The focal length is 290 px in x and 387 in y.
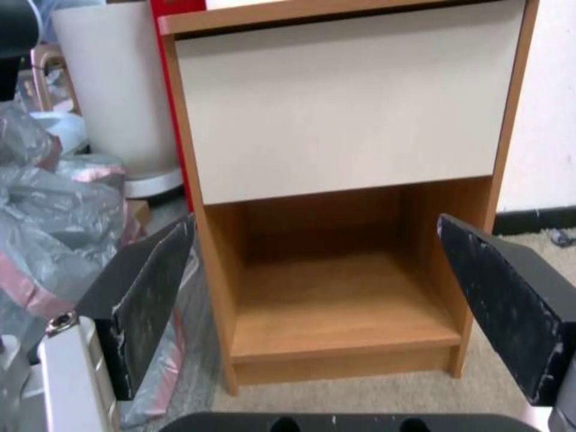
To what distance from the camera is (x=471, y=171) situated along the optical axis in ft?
1.146

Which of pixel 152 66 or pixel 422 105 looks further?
pixel 152 66

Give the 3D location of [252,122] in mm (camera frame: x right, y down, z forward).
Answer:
(-38, -76, 324)

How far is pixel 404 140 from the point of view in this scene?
0.333 metres

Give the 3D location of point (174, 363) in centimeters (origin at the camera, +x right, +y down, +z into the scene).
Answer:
(-19.9, 19.7, 51.9)

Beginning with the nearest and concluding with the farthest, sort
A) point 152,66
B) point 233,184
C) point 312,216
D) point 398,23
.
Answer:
point 398,23, point 233,184, point 312,216, point 152,66

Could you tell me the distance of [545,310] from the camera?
7.1 cm

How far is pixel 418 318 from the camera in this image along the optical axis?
1.596 feet

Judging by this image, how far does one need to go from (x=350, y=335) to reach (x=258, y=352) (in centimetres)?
14.8

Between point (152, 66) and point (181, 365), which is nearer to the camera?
point (181, 365)

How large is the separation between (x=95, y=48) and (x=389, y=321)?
89.8 centimetres

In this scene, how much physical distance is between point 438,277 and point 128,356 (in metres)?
0.542

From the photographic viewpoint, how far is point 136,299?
8.1 cm

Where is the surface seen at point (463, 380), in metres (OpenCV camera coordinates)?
(0.290, 0.204, 0.478)

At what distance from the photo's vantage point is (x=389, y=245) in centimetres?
63.8

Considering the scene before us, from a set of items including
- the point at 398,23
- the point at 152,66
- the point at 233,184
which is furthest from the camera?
the point at 152,66

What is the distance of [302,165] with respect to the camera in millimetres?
343

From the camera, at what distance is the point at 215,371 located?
53.2cm

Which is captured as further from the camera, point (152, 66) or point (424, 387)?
point (152, 66)

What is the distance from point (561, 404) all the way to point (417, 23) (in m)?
0.287

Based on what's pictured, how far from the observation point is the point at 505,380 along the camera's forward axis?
1.557 feet

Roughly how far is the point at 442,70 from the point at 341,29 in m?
0.112

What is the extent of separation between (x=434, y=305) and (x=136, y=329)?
1.715ft
